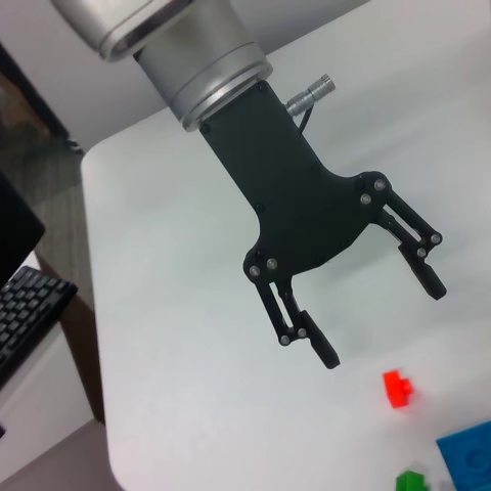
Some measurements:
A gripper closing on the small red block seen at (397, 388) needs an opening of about 0.6 in.
